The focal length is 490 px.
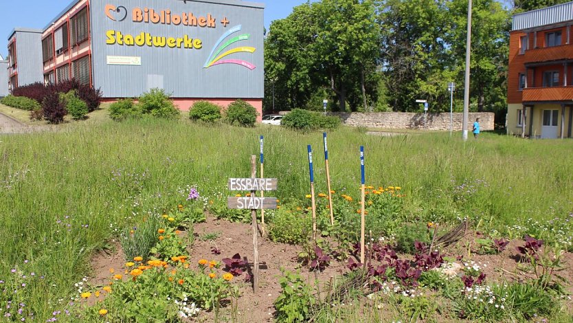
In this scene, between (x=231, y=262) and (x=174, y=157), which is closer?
(x=231, y=262)

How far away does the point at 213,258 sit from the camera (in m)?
5.50

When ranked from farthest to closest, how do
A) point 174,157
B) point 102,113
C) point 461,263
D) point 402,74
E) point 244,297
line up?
point 402,74 > point 102,113 > point 174,157 > point 461,263 > point 244,297

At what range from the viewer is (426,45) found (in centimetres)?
5075

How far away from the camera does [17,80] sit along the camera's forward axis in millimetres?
54750

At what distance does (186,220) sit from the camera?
21.1 ft

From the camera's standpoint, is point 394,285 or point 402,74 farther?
point 402,74

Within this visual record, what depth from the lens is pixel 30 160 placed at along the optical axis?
7.93 meters

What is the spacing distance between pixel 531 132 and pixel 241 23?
76.3 feet

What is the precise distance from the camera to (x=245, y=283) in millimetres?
4980

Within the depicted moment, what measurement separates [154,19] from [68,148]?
24886 mm

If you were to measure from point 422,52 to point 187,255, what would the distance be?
48276 mm

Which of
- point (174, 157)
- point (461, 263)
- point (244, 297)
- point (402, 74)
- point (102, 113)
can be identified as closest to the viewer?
point (244, 297)

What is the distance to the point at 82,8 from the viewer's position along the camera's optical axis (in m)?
31.3

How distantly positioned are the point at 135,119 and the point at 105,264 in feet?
42.7

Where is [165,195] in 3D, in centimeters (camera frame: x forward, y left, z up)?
(701, 174, -49)

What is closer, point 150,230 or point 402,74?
point 150,230

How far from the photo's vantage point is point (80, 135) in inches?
433

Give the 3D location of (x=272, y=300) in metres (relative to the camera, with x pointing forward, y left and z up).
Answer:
(4.64, 0.13, -1.32)

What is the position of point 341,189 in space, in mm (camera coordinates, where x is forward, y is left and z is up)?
(7930, -886, -451)

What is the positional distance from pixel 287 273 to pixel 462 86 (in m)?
49.8

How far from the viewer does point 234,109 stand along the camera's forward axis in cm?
2966

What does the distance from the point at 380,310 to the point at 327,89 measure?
55.5 m
